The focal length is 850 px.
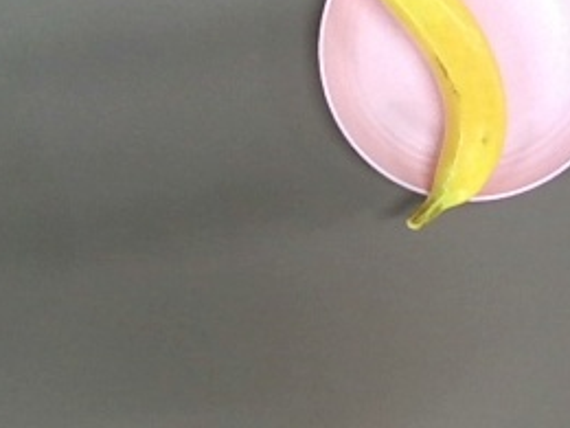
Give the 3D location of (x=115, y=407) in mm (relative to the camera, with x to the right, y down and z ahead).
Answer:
(-126, 146, 670)

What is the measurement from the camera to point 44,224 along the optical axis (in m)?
0.624

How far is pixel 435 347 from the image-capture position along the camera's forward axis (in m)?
0.624

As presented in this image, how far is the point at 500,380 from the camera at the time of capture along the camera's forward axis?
62.8cm

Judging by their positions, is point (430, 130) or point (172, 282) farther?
point (172, 282)

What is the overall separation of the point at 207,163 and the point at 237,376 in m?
0.166

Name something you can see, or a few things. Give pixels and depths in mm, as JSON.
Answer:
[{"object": "banana", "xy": [443, 62], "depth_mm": 509}, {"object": "plate", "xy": [557, 16], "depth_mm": 525}]

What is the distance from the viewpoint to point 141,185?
606 mm

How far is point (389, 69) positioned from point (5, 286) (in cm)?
31.9

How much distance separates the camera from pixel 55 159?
1.990 feet

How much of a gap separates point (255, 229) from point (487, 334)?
187 millimetres

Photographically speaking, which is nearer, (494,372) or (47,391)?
(494,372)

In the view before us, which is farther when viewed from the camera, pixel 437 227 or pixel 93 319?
pixel 93 319

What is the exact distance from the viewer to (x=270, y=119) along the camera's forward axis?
0.580 meters

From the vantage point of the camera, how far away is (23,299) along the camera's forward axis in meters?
0.646

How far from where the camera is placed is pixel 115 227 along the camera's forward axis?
619 mm

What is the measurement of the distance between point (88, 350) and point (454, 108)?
12.89 inches

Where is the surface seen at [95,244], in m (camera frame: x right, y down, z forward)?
(-0.132, 0.021, 0.626)
